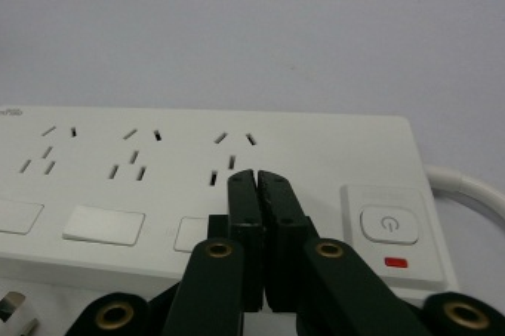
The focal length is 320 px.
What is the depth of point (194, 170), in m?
0.133
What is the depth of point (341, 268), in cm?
6.4
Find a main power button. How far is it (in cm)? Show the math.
Position in the image: (388, 222)
Opposite edges: (362, 224), (416, 224)
Span in pixels = 416 − 362 = 54 px
Actual span ≈ 1.8 cm
Depth = focal length × actual span / span in pixels = 320 × 1.8 / 54 = 10.7 cm
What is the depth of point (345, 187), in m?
0.121
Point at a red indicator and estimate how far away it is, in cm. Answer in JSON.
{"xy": [393, 262], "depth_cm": 10.0}
